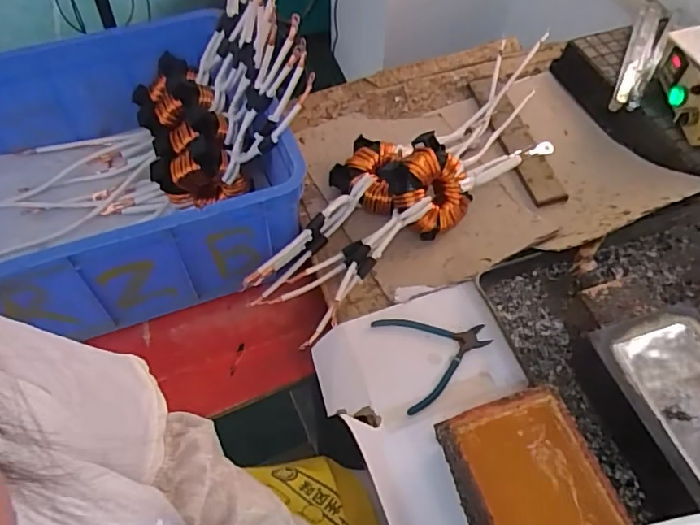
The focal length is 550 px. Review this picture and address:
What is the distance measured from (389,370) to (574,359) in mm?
229

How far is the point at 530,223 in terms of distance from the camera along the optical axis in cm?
81.5

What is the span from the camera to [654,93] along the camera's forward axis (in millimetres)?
909

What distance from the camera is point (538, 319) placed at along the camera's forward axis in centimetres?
71.8

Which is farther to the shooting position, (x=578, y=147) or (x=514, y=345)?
(x=578, y=147)

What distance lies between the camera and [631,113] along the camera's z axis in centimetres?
90.5

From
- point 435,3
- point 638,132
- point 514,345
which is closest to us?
point 514,345

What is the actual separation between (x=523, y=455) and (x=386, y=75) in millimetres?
713

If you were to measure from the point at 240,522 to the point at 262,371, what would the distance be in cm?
34.0

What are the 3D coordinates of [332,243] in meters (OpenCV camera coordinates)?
(-0.027, -0.029, 0.819)

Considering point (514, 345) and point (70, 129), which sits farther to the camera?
point (70, 129)

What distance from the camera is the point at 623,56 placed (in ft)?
3.176

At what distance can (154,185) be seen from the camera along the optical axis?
883mm

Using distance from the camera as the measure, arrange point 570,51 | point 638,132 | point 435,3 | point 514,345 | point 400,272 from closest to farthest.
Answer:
point 514,345, point 400,272, point 638,132, point 570,51, point 435,3

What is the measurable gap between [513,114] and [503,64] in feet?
0.547

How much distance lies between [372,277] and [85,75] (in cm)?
60.3

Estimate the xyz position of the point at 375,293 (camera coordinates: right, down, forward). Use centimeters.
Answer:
(3.5, 4.4, 76.7)

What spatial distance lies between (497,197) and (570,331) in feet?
0.832

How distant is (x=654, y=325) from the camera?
2.055ft

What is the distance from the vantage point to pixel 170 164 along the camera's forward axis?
2.630 feet

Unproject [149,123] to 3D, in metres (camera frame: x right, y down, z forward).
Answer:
(-0.320, -0.221, 0.868)

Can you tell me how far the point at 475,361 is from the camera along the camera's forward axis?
2.244 feet

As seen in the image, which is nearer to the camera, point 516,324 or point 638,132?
point 516,324
